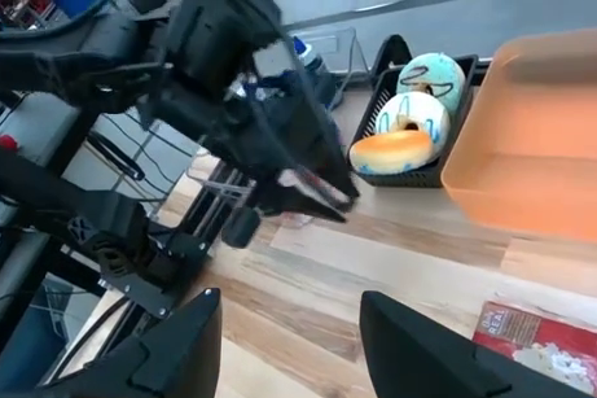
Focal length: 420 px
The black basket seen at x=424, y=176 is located 38.9 cm from the end effector's fingertips.
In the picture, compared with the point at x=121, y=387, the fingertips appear higher.
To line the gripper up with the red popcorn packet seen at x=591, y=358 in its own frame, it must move 13.1 cm down.
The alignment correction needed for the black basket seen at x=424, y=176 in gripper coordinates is 17.1 cm right and 4.4 cm down.
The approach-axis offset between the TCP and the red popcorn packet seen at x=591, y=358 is 15.3 cm.
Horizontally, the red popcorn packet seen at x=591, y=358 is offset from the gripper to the right.
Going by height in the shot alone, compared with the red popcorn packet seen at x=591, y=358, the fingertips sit higher.
